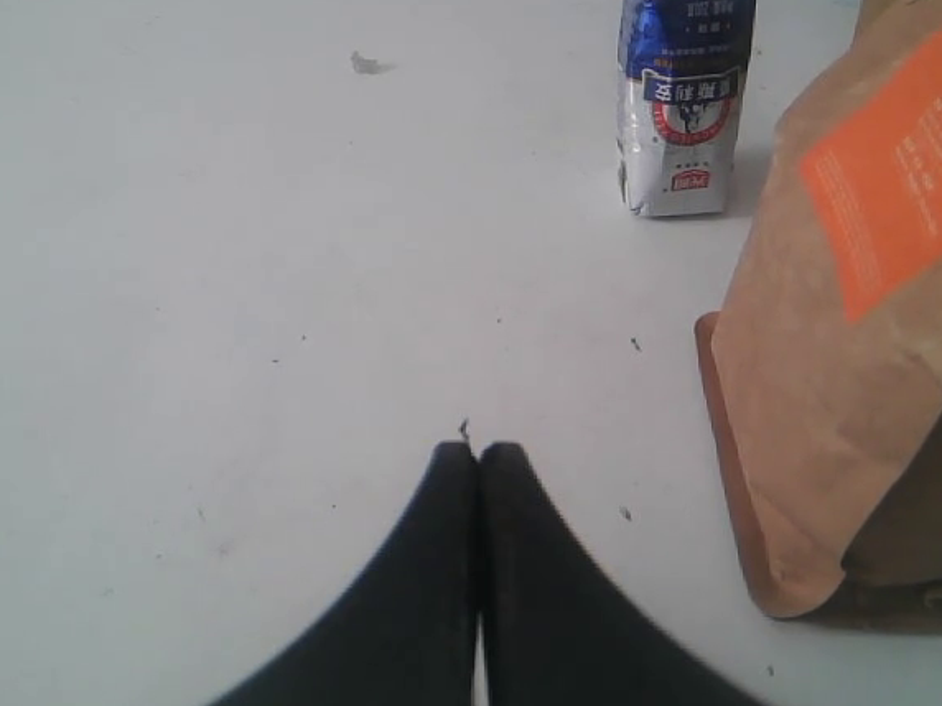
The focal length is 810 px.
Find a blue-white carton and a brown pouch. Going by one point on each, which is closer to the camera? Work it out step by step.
Blue-white carton: pixel (685, 91), depth ≈ 32.0 cm
Brown pouch: pixel (883, 305), depth ≈ 17.4 cm
Depths: 17.4 < 32.0
Closer: brown pouch
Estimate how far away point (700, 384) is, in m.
0.293
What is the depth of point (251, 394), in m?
0.302
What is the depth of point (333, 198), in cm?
39.7
